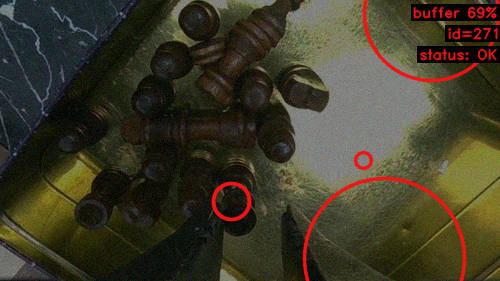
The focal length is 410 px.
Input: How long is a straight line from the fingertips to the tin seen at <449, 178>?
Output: Close to 4.2 inches.
